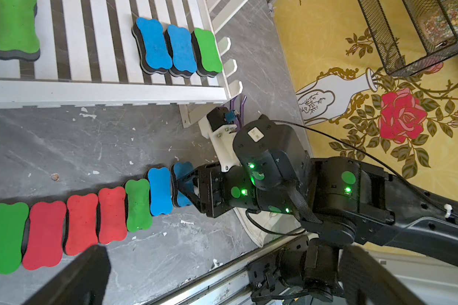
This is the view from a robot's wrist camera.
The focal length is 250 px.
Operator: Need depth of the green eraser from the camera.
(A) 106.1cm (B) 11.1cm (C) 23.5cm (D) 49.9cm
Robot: (C)
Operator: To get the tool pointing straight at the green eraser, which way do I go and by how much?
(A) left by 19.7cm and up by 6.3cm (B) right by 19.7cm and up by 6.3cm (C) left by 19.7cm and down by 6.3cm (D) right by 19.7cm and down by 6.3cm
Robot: (A)
